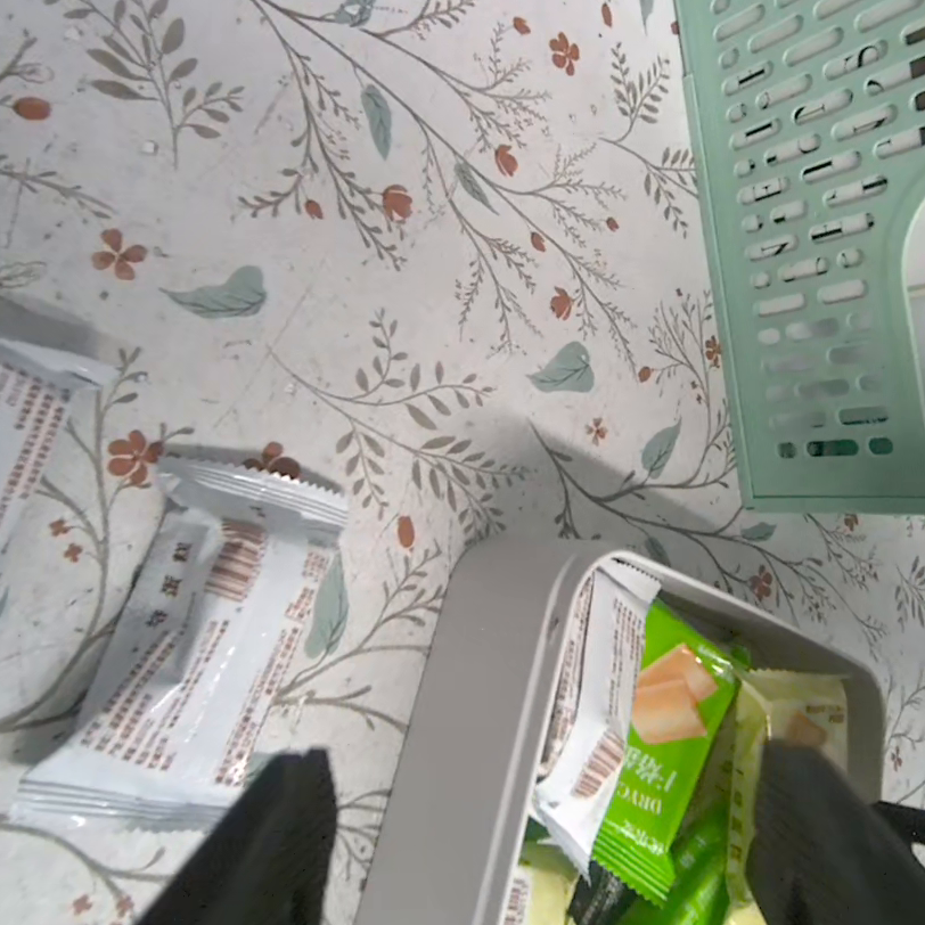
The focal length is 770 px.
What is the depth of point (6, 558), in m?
0.179
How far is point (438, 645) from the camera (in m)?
0.244
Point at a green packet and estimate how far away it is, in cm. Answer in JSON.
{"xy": [685, 687], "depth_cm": 26.5}
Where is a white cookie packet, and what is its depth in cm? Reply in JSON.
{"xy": [244, 549], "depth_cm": 19.1}
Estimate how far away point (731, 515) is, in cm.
35.7
